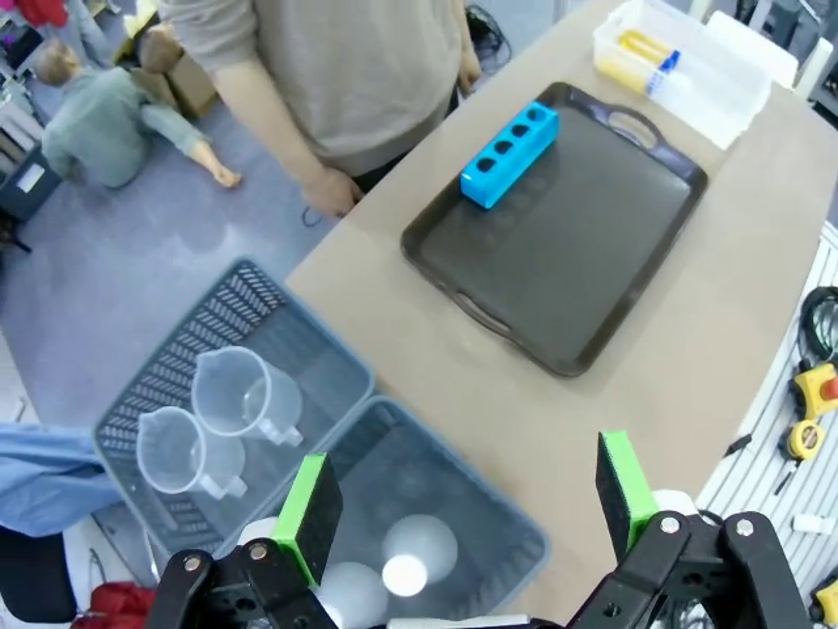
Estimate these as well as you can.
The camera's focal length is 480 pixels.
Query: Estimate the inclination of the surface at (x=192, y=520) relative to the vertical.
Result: 2 deg
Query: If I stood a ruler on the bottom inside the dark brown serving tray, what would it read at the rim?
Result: 0.9 inches
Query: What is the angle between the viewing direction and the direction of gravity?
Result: 19 deg
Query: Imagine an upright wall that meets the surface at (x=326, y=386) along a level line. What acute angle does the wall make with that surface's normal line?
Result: 1 deg
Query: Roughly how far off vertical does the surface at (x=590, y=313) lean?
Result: 90 deg
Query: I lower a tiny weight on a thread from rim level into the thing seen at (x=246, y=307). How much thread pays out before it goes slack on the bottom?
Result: 4.5 inches
